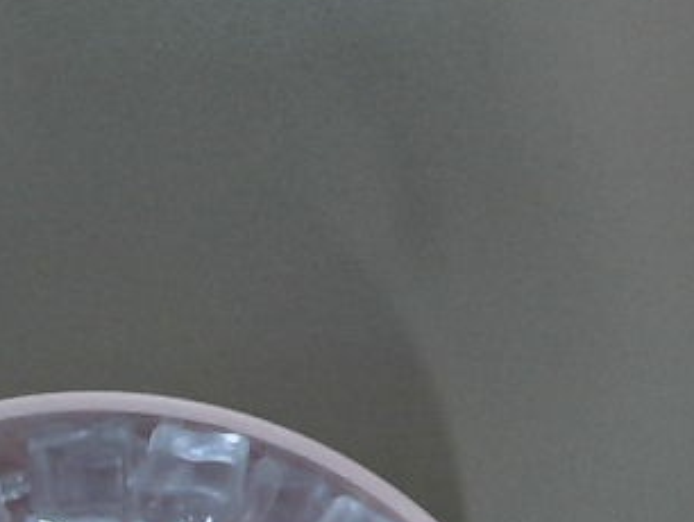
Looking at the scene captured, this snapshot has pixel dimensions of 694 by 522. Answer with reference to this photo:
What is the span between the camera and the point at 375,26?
0.301m

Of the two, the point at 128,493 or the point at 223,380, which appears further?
the point at 223,380

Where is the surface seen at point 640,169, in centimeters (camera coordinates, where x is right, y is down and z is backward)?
(8.3, -2.6, -30.2)

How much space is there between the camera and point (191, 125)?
299 millimetres

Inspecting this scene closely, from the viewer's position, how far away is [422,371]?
29.9cm

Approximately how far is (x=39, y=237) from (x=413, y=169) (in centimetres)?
10.9

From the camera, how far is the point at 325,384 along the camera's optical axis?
11.75 inches

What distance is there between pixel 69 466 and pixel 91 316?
0.261 ft

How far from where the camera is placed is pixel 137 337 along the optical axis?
29.7 cm

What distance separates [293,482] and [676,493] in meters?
0.126

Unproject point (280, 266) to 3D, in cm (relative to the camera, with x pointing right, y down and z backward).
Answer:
(-1.9, 0.2, -29.9)

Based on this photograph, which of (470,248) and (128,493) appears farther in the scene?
(470,248)

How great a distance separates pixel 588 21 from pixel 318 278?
105 millimetres

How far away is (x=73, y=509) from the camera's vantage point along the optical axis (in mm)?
227

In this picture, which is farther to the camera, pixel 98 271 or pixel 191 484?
pixel 98 271

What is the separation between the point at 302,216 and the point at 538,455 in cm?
9.5

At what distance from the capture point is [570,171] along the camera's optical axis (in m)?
0.301

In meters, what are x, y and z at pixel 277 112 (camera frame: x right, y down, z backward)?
(-0.020, -0.042, -0.300)

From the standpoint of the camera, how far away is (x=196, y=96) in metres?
0.299

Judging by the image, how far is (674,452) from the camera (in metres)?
0.300

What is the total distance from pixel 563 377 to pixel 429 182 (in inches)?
2.65
